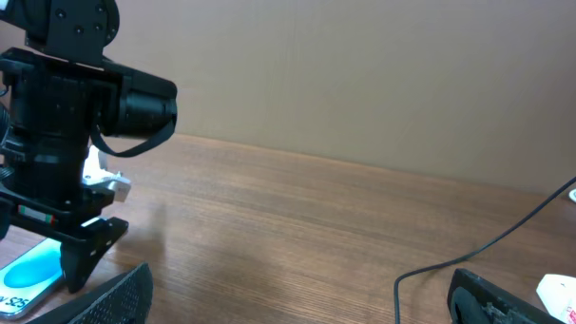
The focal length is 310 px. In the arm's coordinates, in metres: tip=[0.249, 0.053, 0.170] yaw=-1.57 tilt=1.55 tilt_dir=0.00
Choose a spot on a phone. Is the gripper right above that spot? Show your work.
Phone: at (32, 275)
Where the gripper would land: below the image
Gap right in the image ≈ -0.258 m
Gap up in the image ≈ 0.154 m
Image right, in the arm's axes = (cos(yaw), sin(yaw)) = (cos(-1.57), sin(-1.57)) = (0.001, -1.000)
Image up, in the arm's axes = (-sin(yaw), cos(yaw)) = (1.000, 0.001)
Move = gap right × image right + gap up × image up = -0.258 × (0.001, -1.000) + 0.154 × (1.000, 0.001) = (0.154, 0.258) m
Target = tip + move = (0.249, 0.053) + (0.154, 0.258) = (0.403, 0.311) m
Distance to move = √(0.154² + 0.258²) = 0.300 m
Lined up (within 0.02 m)? 0.300 ≥ 0.02, so no
